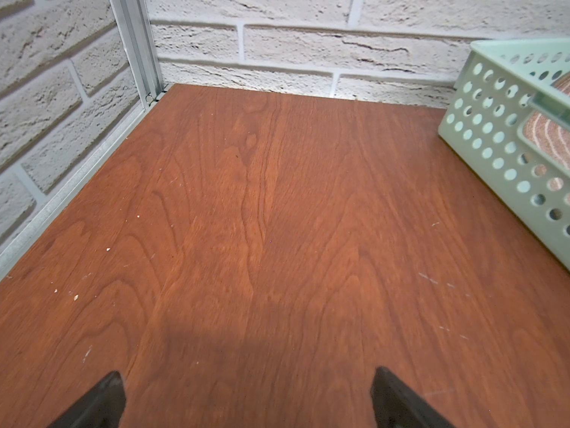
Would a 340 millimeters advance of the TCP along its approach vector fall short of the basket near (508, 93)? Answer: No
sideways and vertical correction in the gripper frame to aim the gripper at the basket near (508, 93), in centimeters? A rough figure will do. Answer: Right: 23 centimeters, then up: 9 centimeters
